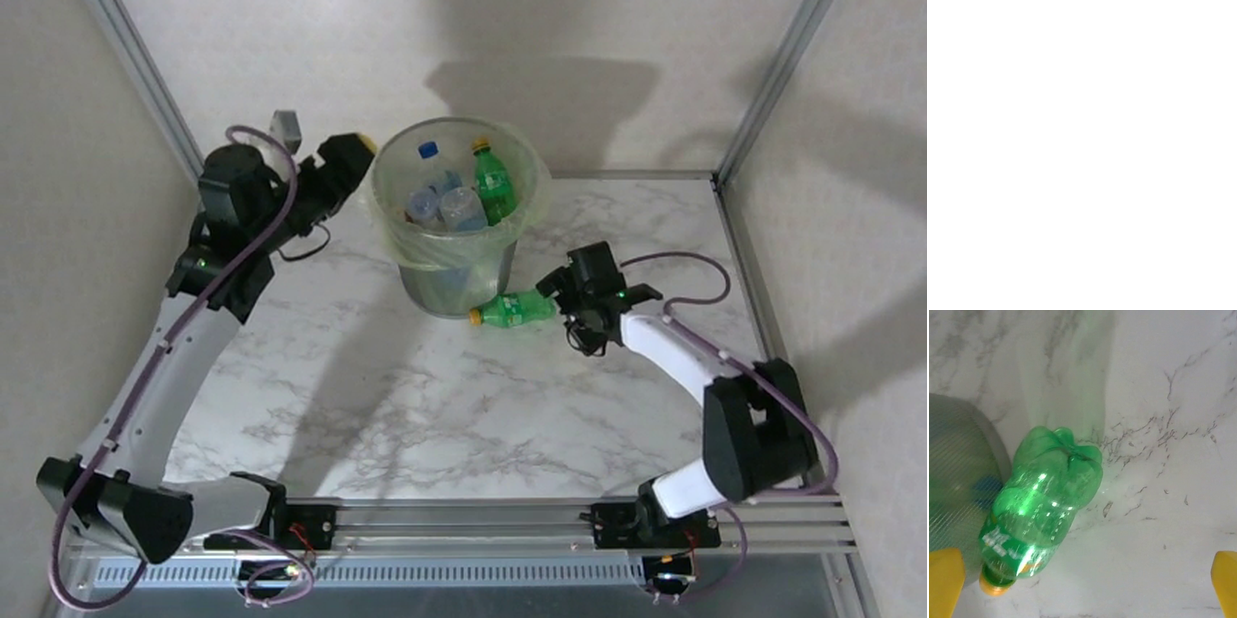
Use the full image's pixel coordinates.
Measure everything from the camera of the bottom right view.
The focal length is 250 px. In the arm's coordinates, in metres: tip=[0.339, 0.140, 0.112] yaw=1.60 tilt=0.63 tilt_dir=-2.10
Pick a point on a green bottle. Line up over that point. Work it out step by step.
Green bottle: at (1043, 503)
Where the gripper would land: (1163, 504)
Gap right in the picture ≈ -0.061 m
Gap up in the picture ≈ 0.004 m
Picture right, in the arm's axes = (cos(yaw), sin(yaw)) = (cos(1.60), sin(1.60)) = (-0.029, 1.000)
Picture up, in the arm's axes = (-sin(yaw), cos(yaw)) = (-1.000, -0.029)
Move = gap right * picture right + gap up * picture up = -0.061 * (-0.029, 1.000) + 0.004 * (-1.000, -0.029) = (-0.002, -0.061) m
New position = tip + move = (0.339, 0.140) + (-0.002, -0.061) = (0.337, 0.079) m
Distance to move = sqrt((-0.002)^2 + (-0.061)^2) = 0.061 m
Lined up to begin with (within 0.02 m)? 0.061 >= 0.02, so no
